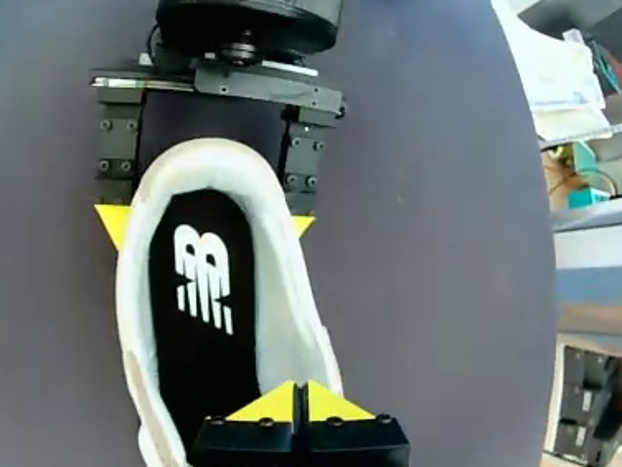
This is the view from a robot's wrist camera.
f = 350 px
How far is the point at x=230, y=462 from me, looking through this camera?
[A] 1 cm
[B] 3 cm
[C] 15 cm
[D] 7 cm

[D]

What's the depth of the point at x=487, y=94 in this frame?
[A] 15 cm
[B] 23 cm
[C] 36 cm

[C]

i need the depth for the point at x=248, y=250
[A] 10 cm
[B] 19 cm

[B]

The point at x=487, y=94 from the point at x=505, y=215, distance?
[A] 15 cm
[B] 7 cm

[A]

From where this photo was taken, how far away is the point at x=502, y=398?
[A] 31 cm
[B] 72 cm
[C] 47 cm

[A]

Tell me the distance between the camera and the point at x=373, y=344.
[A] 56 cm
[B] 26 cm
[C] 269 cm
[D] 123 cm

[B]

Give the 3D distance separating the point at x=230, y=462 and the point at x=502, y=398.
[A] 70 cm
[B] 36 cm
[C] 19 cm

[B]

So how far away from us is the point at x=545, y=212 in this picture?
[A] 57 cm
[B] 25 cm
[C] 17 cm
[D] 38 cm

[D]

